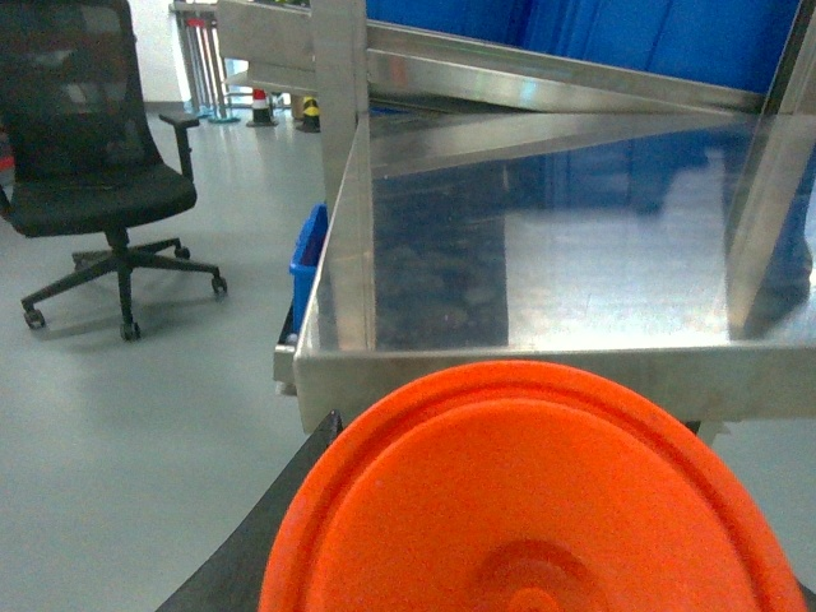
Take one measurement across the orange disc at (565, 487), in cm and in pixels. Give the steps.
Actual size ~ 5.6 cm
Edges: (301, 487), (742, 487)
Size in pixels = 742 - 301 = 441 px
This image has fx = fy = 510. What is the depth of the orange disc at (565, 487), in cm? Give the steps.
Distance from the camera = focal length * actual size / size in pixels = 510 * 5.6 / 441 = 6.5 cm
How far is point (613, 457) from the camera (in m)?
0.066
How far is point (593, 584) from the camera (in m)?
0.064
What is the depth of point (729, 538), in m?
0.061
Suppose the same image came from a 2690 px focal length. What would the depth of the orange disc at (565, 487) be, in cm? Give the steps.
Distance from the camera = focal length * actual size / size in pixels = 2690 * 5.6 / 441 = 34.2 cm
